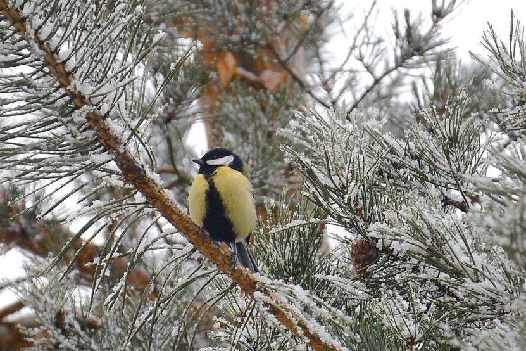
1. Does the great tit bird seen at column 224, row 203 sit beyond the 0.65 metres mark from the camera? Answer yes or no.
Yes
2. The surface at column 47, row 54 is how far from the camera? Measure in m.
0.661
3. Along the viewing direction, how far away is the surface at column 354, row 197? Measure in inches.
28.2
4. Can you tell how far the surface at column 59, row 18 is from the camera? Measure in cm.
65.8
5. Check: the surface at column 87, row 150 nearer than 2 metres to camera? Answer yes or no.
Yes
